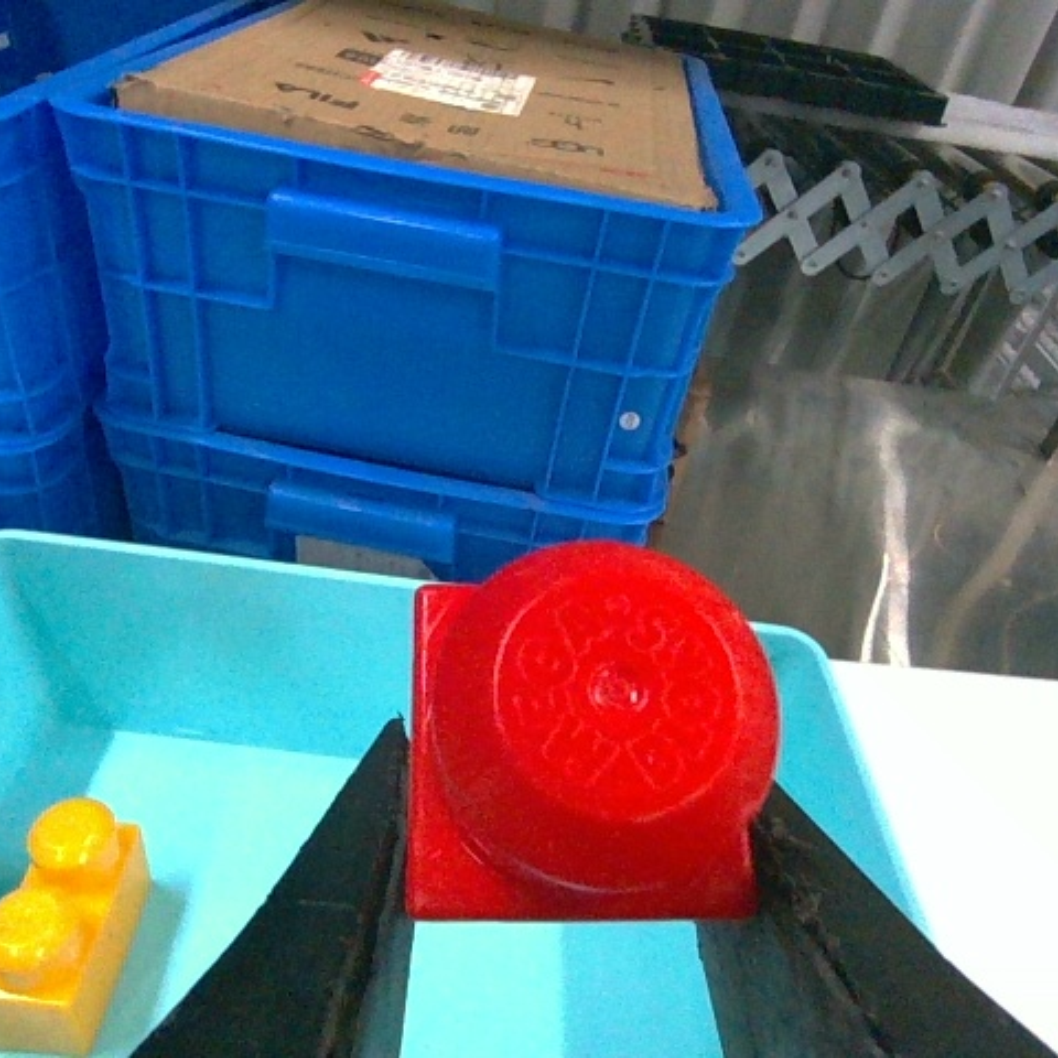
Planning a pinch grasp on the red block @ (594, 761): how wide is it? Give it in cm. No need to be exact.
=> 3 centimeters.
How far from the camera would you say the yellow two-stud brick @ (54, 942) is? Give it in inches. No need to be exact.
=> 10 inches.
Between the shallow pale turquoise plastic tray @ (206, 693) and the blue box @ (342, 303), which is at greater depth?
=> The blue box.
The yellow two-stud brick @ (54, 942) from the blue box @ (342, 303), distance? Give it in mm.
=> 289 millimeters.
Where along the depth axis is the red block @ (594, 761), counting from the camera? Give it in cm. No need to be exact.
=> 7 centimeters.
